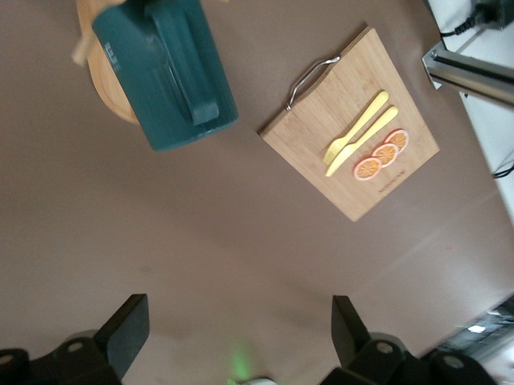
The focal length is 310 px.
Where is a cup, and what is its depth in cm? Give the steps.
Location: (165, 72)
Endpoints: (122, 87), (215, 46)
Span in the image = √((215 − 122)² + (87 − 46)²) = 102 px
Actual span ≈ 7.1 cm
Depth = focal length × actual span / span in the image = 310 × 7.1 / 102 = 21.6 cm
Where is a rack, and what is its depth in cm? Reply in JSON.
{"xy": [108, 100], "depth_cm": 42.8}
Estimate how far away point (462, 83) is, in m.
0.49
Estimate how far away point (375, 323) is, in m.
1.08
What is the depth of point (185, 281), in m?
0.69
